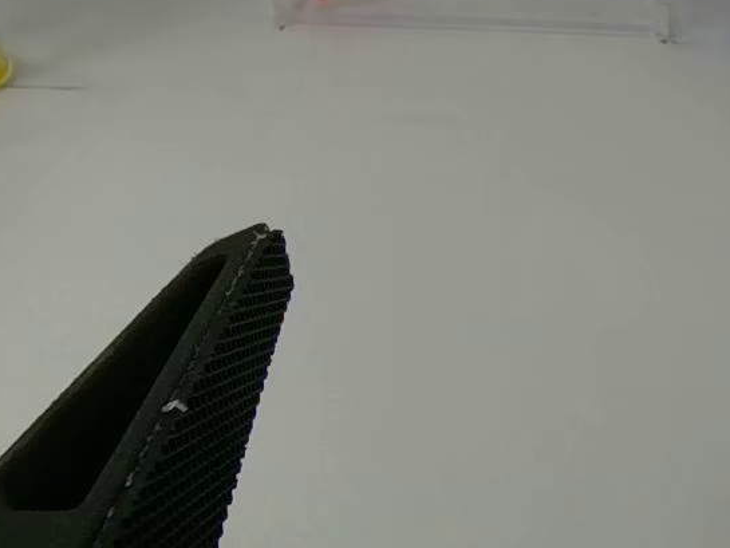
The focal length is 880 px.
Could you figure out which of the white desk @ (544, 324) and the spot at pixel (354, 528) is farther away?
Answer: The white desk @ (544, 324) is the farther one.
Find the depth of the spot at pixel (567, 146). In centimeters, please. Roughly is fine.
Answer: I'd say 41 cm.
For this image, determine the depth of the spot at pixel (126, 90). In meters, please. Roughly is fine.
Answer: 0.49 m or so.
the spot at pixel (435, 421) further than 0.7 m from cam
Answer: nope
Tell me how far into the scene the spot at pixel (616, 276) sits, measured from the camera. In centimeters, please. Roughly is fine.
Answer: That's 33 cm.
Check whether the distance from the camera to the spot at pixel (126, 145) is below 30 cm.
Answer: nope
